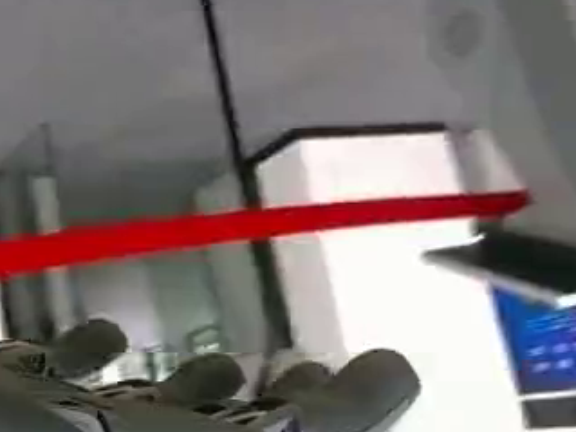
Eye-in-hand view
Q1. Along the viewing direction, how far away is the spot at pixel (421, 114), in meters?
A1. approx. 3.79 m

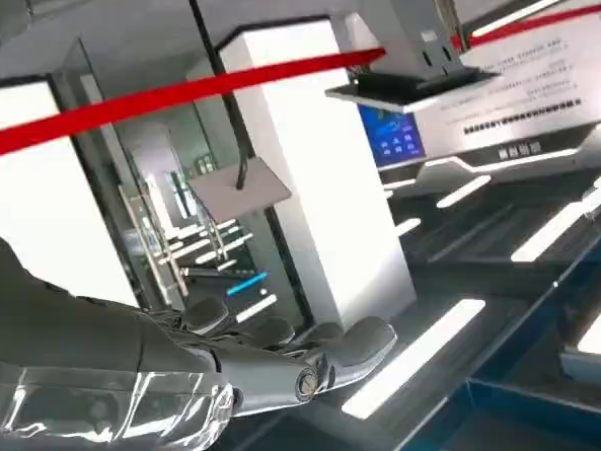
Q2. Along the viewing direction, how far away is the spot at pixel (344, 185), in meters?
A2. approx. 3.53 m

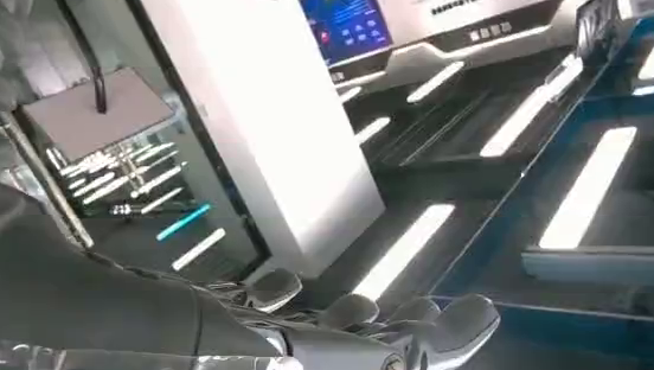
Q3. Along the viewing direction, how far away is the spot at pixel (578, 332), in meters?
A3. approx. 2.01 m

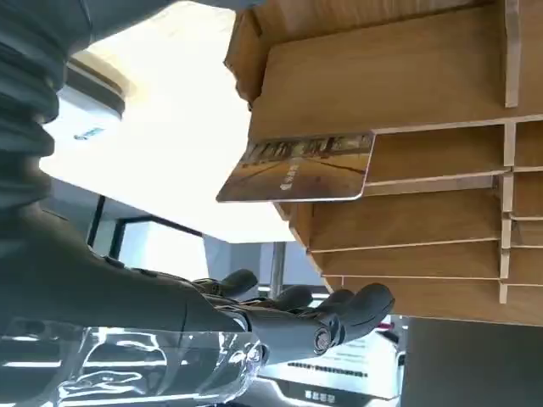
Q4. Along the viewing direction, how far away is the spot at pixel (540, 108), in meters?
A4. approx. 0.11 m

